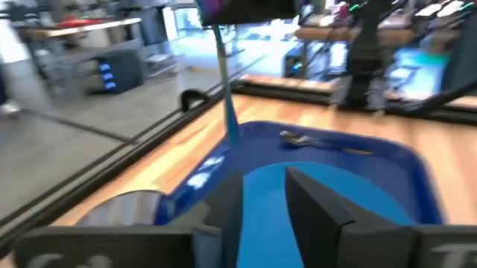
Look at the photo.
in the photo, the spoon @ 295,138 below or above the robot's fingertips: above
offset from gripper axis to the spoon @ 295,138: 10 centimetres right; 12 centimetres down
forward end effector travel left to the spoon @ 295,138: 38 centimetres
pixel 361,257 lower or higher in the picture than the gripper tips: lower
